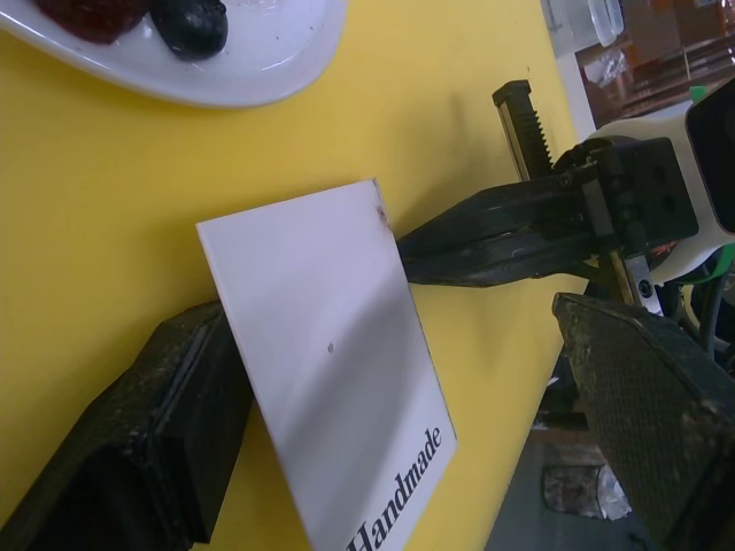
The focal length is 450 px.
**Question:** does the point at x=614, y=445 sit closer to the lens than the point at x=450, y=164 does
**Answer:** Yes

**Question:** Compute the depth of the point at x=265, y=257 in camera coordinates.
**Answer:** Roughly 82 millimetres.

**Question:** What's the depth of the point at x=249, y=123 in this frame?
**Answer:** I'd say 103 millimetres.

